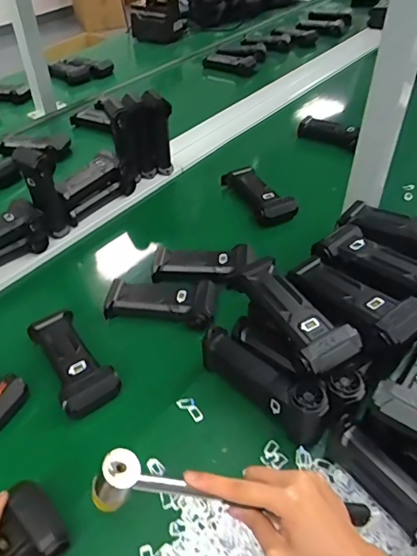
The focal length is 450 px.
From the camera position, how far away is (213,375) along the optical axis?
22.13 inches

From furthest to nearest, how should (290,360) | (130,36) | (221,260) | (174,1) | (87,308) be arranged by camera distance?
(130,36) > (174,1) > (87,308) > (221,260) > (290,360)

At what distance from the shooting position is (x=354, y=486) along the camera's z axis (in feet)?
1.533

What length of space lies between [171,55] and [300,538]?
5.595 feet

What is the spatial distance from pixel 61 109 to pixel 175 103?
65.8 cm

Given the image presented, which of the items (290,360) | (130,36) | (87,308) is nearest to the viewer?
(290,360)

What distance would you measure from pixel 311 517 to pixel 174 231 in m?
0.939

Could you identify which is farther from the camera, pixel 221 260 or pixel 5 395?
pixel 221 260

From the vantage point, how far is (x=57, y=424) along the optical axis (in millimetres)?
535

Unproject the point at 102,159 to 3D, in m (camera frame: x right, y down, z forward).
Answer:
(-0.197, -0.222, 0.821)

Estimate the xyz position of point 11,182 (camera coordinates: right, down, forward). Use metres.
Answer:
(-0.420, -0.203, 0.930)

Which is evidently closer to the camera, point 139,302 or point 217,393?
point 217,393

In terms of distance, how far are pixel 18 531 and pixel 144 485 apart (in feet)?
0.466

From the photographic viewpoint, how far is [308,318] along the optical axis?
1.651 feet

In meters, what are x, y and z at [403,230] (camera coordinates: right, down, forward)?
(0.252, -0.062, 0.599)

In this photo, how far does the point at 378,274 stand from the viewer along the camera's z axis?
1.839ft

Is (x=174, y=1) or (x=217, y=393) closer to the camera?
(x=217, y=393)

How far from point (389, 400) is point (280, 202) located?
17.91 inches

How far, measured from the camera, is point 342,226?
2.096ft

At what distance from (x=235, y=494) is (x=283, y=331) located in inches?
7.52

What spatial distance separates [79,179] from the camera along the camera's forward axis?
798mm

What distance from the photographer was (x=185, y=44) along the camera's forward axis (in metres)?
1.697

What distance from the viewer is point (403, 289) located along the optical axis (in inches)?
21.52
